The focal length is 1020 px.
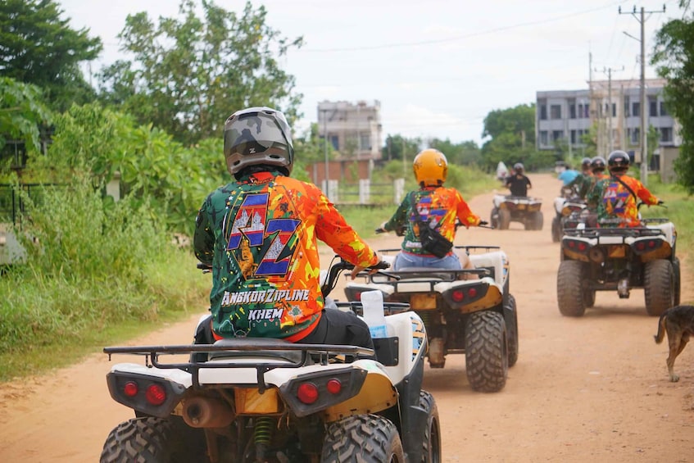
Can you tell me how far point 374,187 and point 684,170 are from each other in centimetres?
3832

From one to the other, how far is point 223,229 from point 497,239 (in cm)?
2204

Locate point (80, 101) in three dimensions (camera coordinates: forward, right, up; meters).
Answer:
(25.00, -6.55, 3.20)

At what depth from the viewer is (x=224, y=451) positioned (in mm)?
4488

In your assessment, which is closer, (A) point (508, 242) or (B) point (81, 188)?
(B) point (81, 188)

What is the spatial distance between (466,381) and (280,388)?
557 centimetres

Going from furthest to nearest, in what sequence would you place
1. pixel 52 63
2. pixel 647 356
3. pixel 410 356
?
1. pixel 52 63
2. pixel 647 356
3. pixel 410 356

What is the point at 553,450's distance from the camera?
6504mm

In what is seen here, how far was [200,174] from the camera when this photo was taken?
1880cm

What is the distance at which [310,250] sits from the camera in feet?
15.0

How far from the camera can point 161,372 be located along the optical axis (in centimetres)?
416

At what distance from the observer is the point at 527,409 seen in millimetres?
7832

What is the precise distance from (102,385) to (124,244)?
4191 mm

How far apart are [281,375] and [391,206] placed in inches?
1405

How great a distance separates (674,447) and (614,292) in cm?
965

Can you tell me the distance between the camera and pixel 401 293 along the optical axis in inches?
331

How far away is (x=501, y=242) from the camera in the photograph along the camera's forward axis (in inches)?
990

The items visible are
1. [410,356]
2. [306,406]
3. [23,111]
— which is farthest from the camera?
[23,111]

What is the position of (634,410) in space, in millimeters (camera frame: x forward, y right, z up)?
(7570, 2141, -1329)

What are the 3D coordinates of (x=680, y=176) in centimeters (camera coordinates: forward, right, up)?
(1853, 608, 100)

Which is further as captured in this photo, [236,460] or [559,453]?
[559,453]

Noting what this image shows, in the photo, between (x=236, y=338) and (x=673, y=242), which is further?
(x=673, y=242)

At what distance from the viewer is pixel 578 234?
1290 cm
